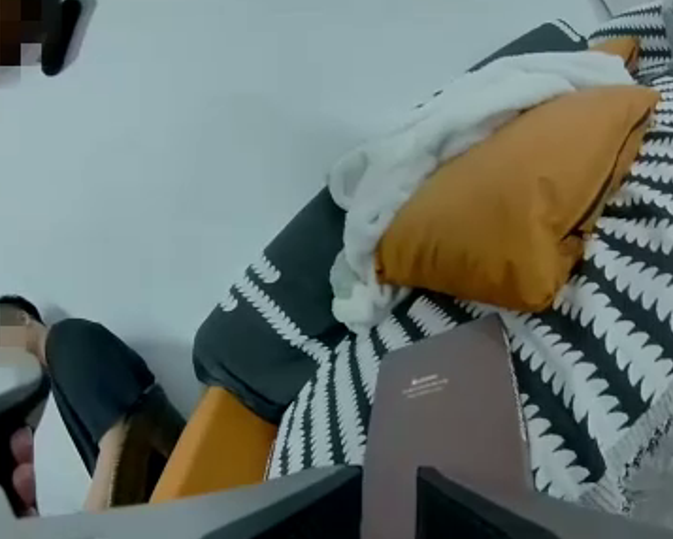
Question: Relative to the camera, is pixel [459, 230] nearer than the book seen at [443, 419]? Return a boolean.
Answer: false

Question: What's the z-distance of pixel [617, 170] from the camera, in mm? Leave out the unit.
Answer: 249

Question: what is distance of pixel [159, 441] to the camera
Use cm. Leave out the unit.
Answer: 50.0

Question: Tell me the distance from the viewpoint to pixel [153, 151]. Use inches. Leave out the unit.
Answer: 27.1

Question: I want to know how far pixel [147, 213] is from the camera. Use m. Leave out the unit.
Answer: 0.707

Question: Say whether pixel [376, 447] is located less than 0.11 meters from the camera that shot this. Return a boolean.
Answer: false

